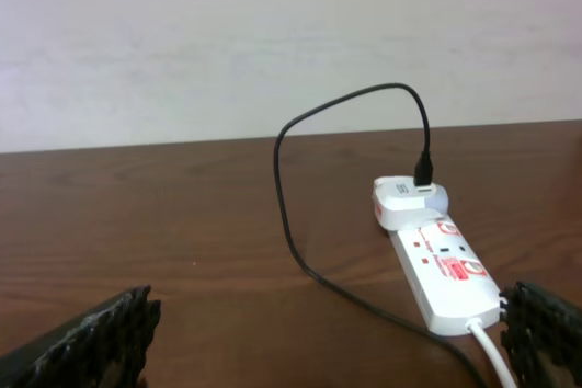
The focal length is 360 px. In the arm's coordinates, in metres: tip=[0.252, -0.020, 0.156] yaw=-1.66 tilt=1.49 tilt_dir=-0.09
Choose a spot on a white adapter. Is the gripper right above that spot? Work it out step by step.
White adapter: at (410, 200)
Where the gripper would land: below the picture
Error right in the picture: about 0.079 m
Error up in the picture: about 0.225 m
Picture right, in the arm's axes = (cos(yaw), sin(yaw)) = (cos(-1.66), sin(-1.66)) = (-0.089, -0.996)
Picture up, in the arm's axes = (-sin(yaw), cos(yaw)) = (0.996, -0.089)
Move = error right * picture right + error up * picture up = 0.079 * (-0.089, -0.996) + 0.225 * (0.996, -0.089) = (0.217, -0.099) m
Goal = tip + move = (0.252, -0.020) + (0.217, -0.099) = (0.469, -0.119) m
Distance to move = sqrt(0.217^2 + (-0.099)^2) = 0.239 m
Lined up (within 0.02 m)? 0.239 >= 0.02, so no
